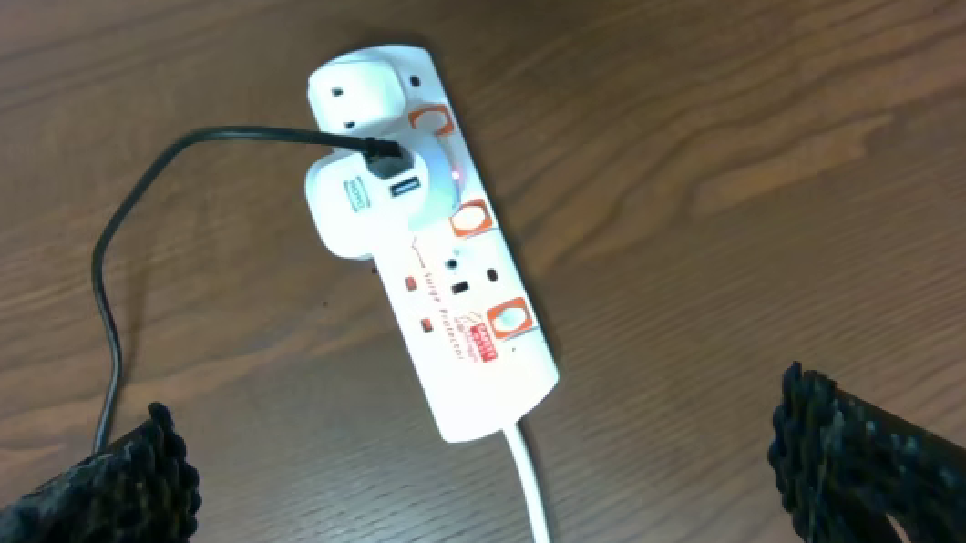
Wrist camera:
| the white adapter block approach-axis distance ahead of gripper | 18cm |
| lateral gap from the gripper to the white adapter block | 3cm left |
